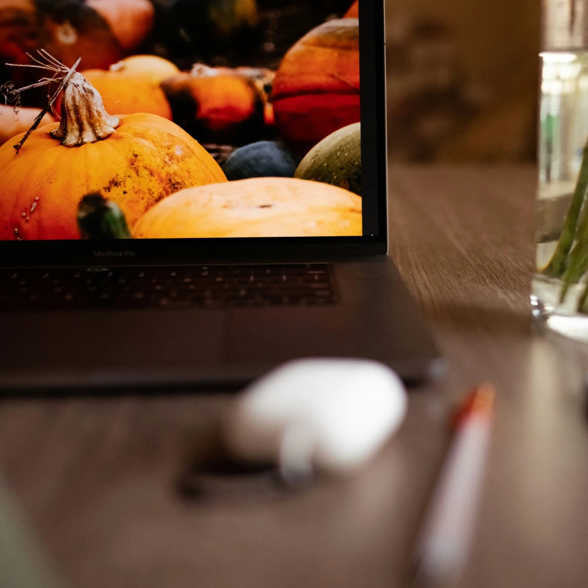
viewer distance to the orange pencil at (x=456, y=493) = 46.6 cm
